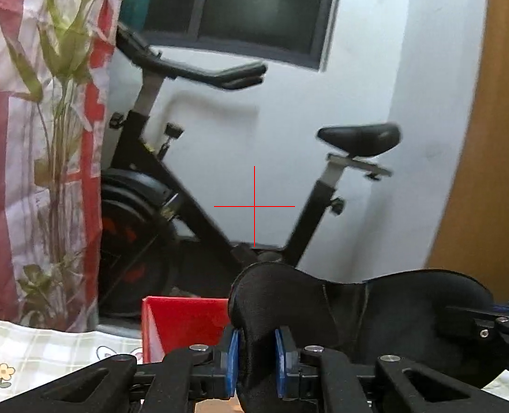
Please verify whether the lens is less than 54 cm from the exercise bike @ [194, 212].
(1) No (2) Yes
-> (1) No
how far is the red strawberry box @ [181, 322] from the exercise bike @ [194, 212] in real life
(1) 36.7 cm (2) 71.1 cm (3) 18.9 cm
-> (2) 71.1 cm
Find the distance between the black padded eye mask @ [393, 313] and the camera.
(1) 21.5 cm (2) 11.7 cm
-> (1) 21.5 cm
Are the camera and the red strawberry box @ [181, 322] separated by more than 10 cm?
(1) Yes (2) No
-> (1) Yes
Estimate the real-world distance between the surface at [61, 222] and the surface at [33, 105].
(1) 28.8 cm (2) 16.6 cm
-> (1) 28.8 cm
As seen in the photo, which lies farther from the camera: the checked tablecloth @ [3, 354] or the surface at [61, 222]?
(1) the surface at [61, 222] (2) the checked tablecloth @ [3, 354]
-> (1) the surface at [61, 222]
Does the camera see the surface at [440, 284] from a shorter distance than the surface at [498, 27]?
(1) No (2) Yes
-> (2) Yes
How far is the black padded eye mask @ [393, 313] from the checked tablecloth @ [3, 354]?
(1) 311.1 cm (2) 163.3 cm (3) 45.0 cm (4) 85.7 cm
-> (3) 45.0 cm
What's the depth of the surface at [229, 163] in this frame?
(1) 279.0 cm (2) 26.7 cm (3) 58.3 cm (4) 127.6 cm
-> (4) 127.6 cm
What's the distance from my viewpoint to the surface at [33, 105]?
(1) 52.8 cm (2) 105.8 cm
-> (1) 52.8 cm
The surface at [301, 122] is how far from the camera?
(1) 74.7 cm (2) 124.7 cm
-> (2) 124.7 cm
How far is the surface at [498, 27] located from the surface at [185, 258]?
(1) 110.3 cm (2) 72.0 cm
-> (1) 110.3 cm
